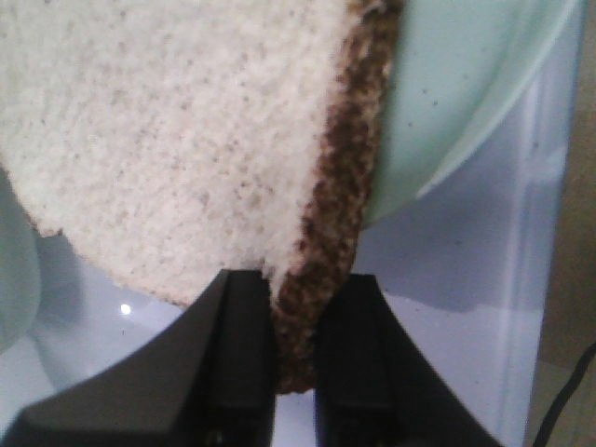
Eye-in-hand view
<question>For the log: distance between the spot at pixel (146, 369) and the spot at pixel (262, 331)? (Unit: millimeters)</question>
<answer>24 mm.</answer>
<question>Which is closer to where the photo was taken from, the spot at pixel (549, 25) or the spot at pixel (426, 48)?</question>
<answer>The spot at pixel (549, 25).</answer>
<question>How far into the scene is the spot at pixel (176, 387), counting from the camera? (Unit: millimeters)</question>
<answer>69 mm.</answer>
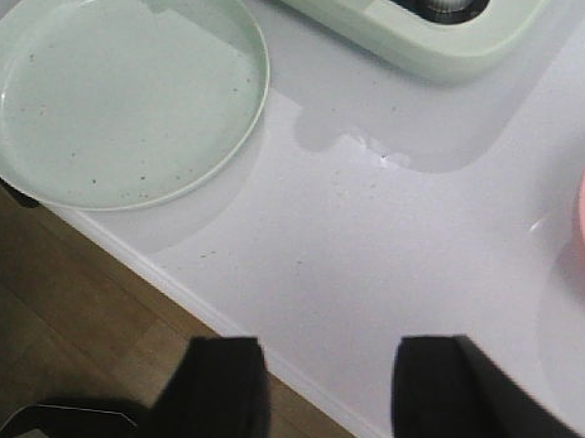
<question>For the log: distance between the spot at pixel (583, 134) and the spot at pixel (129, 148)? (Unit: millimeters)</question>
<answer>285 mm.</answer>
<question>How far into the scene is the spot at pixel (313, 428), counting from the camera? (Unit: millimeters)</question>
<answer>1078 mm.</answer>
